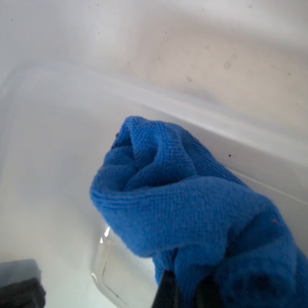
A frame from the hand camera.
<question>Judging from the image, how far is the spot at pixel (x=171, y=248) from the spot at pixel (x=54, y=155) in inches?</question>
<answer>4.4 in.</answer>
<question>Judging from the image, how far is the spot at pixel (x=49, y=104) from the spot at pixel (x=262, y=71) in inches?</question>
<answer>5.5 in.</answer>
<question>Judging from the image, how far is the spot at pixel (x=219, y=60) from the spot at pixel (x=207, y=33) in inches?</question>
<answer>0.6 in.</answer>
<question>From this vantage point, how far off is the spot at pixel (x=171, y=248) in inches?</question>
<answer>2.7 in.</answer>
<question>Which one's further back, the spot at pixel (x=213, y=167) or the spot at pixel (x=54, y=155)?</question>
<answer>The spot at pixel (x=54, y=155).</answer>
